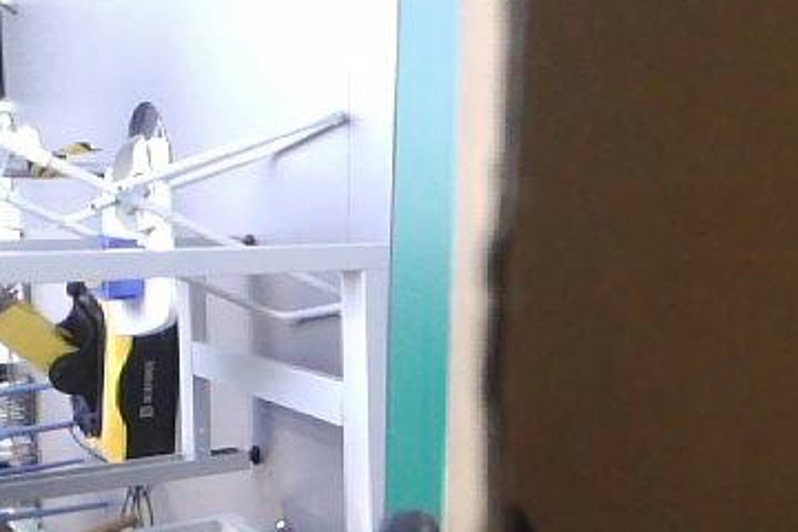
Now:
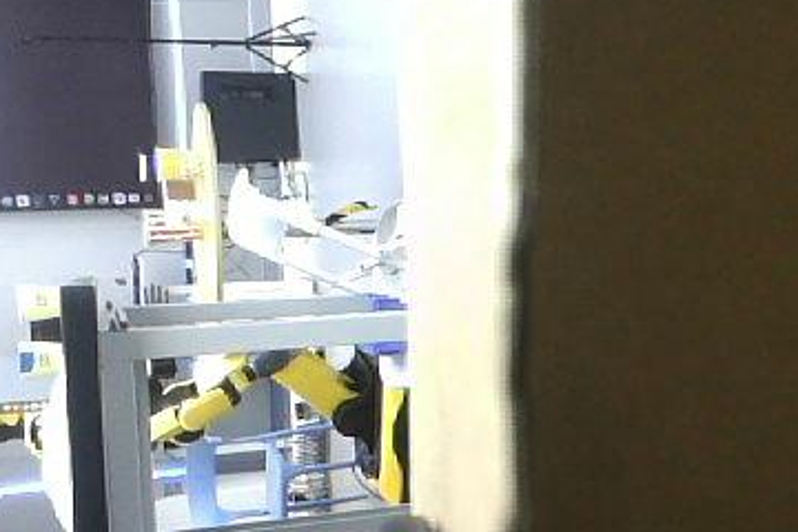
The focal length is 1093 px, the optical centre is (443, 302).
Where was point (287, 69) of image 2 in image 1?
out of view
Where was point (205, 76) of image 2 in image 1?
out of view
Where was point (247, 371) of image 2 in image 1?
out of view
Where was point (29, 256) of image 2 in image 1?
out of view
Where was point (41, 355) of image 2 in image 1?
out of view
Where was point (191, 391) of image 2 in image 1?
out of view
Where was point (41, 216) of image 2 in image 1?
out of view
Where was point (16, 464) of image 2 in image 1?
out of view
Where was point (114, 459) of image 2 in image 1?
out of view
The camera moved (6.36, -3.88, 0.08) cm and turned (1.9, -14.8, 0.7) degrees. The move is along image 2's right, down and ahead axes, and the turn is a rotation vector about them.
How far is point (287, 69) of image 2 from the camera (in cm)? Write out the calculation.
In image 1: out of view, so can't triangulate
Depth ≈ 530.9 cm
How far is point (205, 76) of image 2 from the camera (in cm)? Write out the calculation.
In image 1: out of view, so can't triangulate
Depth ≈ 521.9 cm
